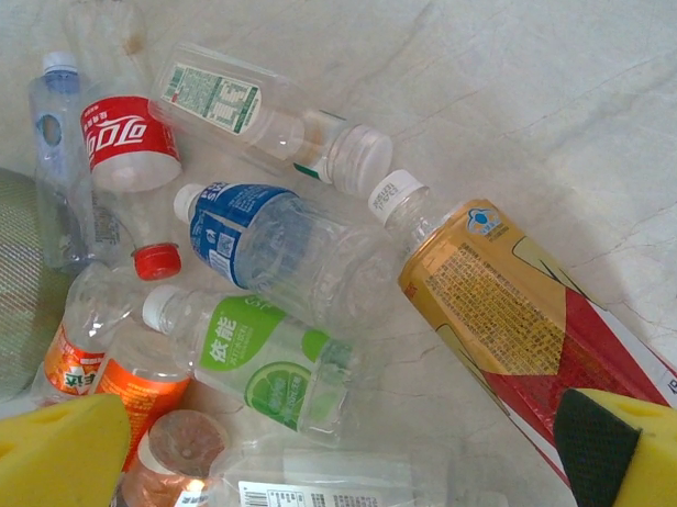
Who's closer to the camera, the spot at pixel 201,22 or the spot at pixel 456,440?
Should be the spot at pixel 456,440.
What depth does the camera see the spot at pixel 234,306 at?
0.254 meters or so.
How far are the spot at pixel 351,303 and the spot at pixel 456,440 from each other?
Around 0.107 meters.
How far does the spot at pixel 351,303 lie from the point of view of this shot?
0.225 meters from the camera.
